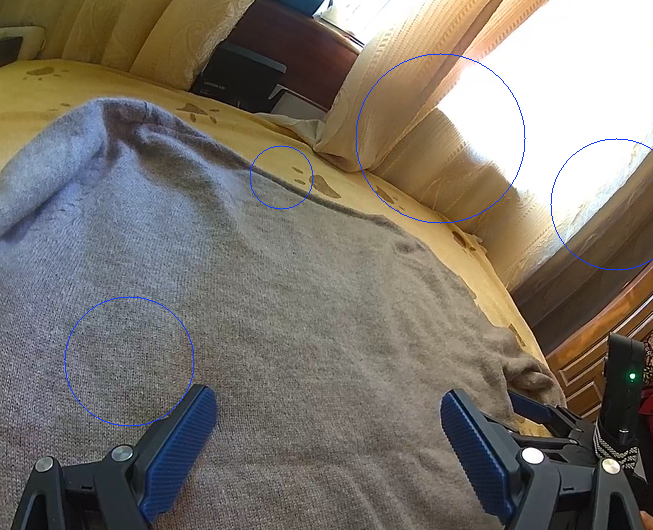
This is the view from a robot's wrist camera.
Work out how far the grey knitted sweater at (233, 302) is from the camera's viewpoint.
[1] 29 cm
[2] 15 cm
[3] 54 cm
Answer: [2]
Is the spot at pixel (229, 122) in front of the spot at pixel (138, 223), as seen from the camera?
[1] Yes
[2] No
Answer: [2]
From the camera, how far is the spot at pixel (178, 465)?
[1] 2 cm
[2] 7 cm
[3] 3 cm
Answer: [2]
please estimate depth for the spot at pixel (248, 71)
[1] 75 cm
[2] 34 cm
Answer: [2]
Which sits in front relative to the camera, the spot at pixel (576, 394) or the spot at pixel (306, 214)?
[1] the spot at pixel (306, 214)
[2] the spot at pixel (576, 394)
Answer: [1]
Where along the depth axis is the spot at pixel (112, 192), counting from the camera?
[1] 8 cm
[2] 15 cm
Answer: [2]
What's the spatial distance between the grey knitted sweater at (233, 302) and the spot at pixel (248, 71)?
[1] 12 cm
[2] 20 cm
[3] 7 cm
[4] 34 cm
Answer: [4]
